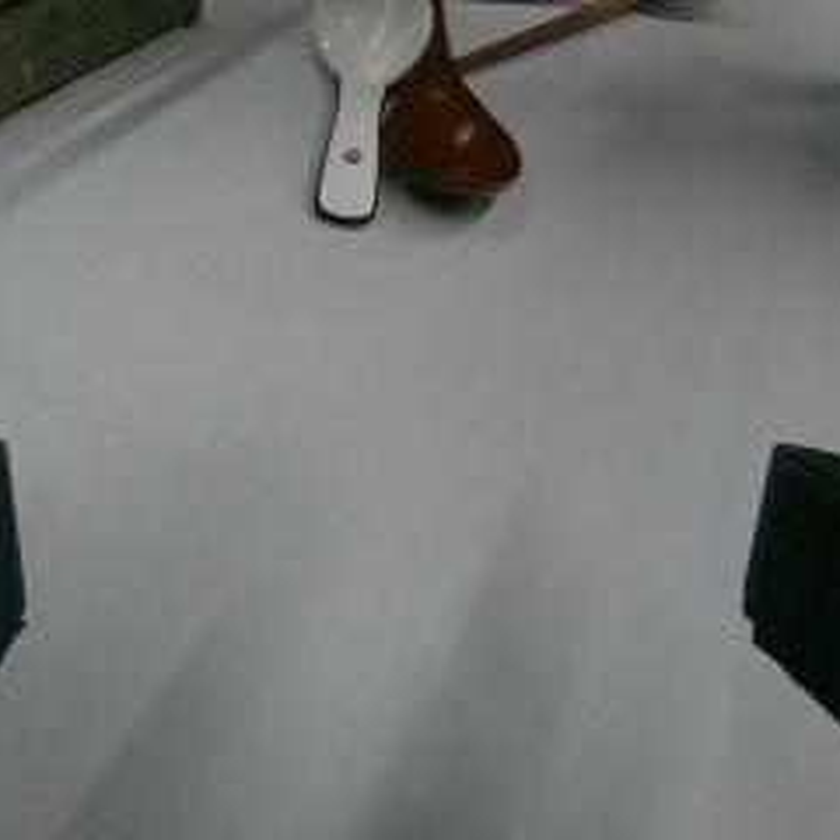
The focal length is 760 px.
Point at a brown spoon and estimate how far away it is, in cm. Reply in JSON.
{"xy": [453, 148], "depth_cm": 21.4}
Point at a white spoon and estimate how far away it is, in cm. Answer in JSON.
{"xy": [372, 36], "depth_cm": 26.8}
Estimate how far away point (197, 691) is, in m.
0.128
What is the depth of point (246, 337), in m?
0.183
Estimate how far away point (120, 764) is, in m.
0.119
